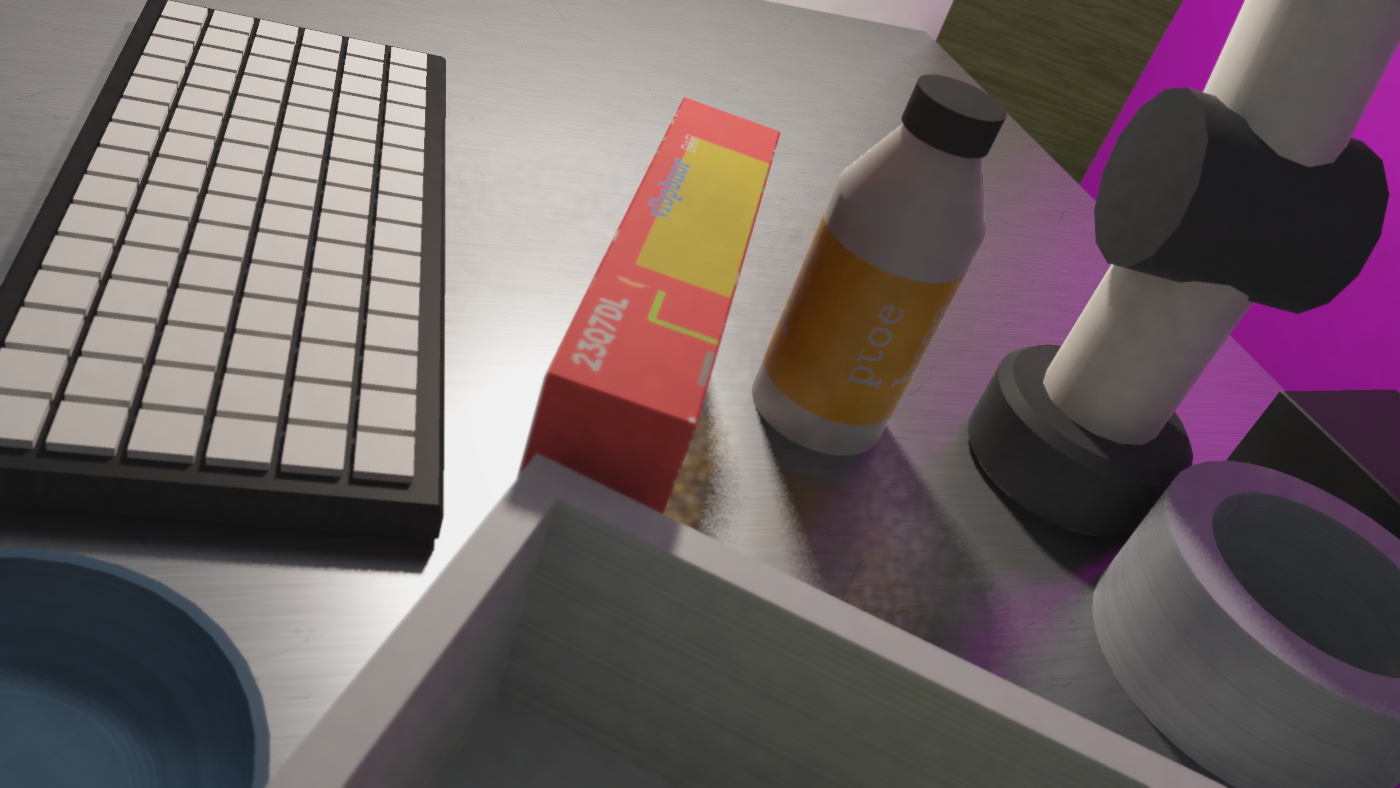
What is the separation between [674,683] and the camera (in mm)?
263

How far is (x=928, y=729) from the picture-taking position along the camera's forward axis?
0.798 feet

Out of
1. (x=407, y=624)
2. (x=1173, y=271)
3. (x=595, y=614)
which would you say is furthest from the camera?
(x=1173, y=271)

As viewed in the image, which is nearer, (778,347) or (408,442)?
(408,442)

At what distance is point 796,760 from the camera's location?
10.32 inches

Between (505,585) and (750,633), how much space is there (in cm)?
5.4

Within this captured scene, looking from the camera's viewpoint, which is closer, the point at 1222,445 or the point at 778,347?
the point at 778,347

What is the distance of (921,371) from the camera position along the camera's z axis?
1.554ft

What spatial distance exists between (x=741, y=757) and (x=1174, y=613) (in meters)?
0.156

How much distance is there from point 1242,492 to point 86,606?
0.346 metres

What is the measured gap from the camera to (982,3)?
2.274 meters

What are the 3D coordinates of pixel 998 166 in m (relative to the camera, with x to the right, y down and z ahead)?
(0.179, -0.137, 0.679)

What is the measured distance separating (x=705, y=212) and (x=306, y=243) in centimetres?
14.9

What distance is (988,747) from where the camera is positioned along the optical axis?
0.788 ft

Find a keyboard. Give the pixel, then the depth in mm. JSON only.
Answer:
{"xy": [238, 288], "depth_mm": 363}

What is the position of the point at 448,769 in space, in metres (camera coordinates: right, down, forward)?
(-0.060, 0.089, 0.268)

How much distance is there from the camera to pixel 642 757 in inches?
11.03

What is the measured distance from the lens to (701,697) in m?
0.262
